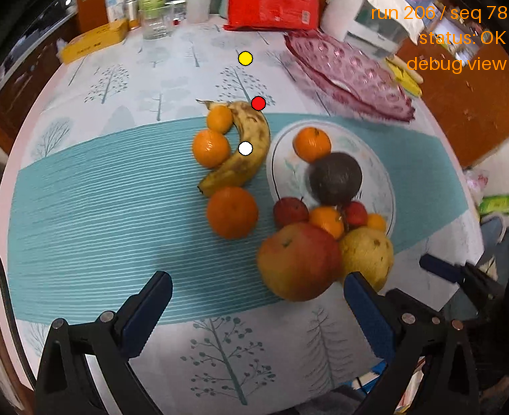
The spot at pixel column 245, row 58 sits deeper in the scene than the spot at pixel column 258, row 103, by forty-four millimetres.
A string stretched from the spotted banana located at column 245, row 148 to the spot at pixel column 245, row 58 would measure two hundred fifty-three millimetres.
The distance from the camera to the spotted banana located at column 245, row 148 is two hundred four millimetres.
